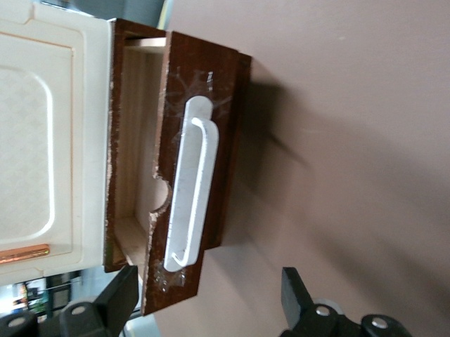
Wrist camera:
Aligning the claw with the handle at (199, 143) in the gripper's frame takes 1.7 centimeters to the left and 6.1 centimeters up.
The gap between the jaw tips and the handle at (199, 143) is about 15.3 centimeters.
